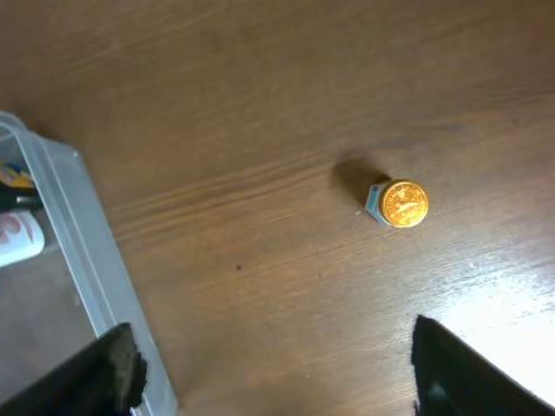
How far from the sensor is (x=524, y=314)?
1.247 ft

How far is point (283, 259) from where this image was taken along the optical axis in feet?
1.218

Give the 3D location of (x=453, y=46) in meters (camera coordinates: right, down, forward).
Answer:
(0.167, -0.153, 0.362)

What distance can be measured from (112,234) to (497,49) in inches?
16.25

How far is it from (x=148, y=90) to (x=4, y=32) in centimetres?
15.5

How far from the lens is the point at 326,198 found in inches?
14.49

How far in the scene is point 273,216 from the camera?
368 millimetres

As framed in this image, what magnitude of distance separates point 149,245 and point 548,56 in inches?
16.70

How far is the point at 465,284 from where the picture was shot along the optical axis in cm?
37.7

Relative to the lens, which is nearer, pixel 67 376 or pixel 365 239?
pixel 67 376

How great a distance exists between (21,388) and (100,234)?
195 mm

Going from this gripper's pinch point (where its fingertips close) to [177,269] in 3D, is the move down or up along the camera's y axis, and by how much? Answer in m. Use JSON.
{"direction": "down", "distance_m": 0.027}

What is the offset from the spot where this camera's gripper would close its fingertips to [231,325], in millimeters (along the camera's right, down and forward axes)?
(-41, 83, 280)

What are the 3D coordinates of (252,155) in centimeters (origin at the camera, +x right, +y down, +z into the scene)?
(-2.4, -5.1, 36.4)

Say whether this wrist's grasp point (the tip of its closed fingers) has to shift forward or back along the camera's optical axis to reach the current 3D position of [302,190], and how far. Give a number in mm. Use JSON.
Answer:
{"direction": "forward", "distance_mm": 272}

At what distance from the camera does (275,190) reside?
367 millimetres

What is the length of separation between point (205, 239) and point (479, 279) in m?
0.272

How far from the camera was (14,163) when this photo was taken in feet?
1.100

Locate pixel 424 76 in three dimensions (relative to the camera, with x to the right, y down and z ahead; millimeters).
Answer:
(140, -125, 363)

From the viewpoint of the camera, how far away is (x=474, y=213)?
1.220 feet

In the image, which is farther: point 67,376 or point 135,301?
point 135,301

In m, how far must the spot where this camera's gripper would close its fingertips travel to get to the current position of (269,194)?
0.276

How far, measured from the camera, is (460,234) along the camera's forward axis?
37.3 cm

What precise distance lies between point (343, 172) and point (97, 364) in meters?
0.319

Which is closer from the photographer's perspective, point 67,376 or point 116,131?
point 67,376
